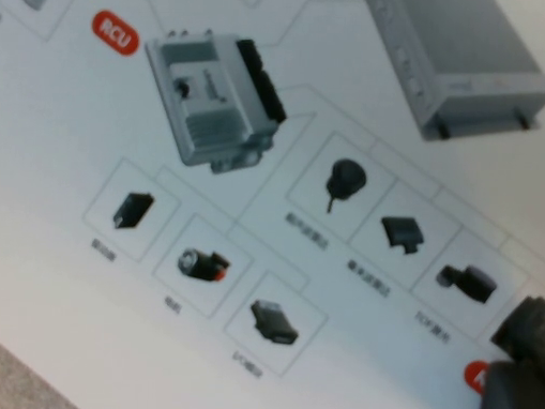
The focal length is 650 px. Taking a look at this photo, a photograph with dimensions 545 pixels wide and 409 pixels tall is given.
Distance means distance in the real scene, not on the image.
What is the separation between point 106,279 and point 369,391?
0.193 feet

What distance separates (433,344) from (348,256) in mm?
23

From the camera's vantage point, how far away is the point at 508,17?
122mm

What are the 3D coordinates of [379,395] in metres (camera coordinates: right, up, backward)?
(0.021, -0.038, -0.127)

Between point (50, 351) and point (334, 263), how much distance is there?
0.07 meters

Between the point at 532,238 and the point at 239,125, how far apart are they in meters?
0.06

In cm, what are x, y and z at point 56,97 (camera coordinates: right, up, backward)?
(-4.5, 2.2, -13.7)

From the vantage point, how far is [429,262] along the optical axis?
4.90 inches

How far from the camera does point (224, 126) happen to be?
130 mm

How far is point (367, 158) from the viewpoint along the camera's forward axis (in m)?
0.13

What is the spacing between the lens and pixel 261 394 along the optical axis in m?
0.13

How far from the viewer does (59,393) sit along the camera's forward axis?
145 mm

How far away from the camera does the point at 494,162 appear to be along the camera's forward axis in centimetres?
12.2

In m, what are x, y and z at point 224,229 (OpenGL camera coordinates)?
(-0.010, -0.005, -0.132)

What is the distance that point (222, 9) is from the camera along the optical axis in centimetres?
13.1

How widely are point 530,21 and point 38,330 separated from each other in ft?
0.38

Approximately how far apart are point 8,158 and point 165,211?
36 mm

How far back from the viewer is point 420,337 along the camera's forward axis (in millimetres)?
125
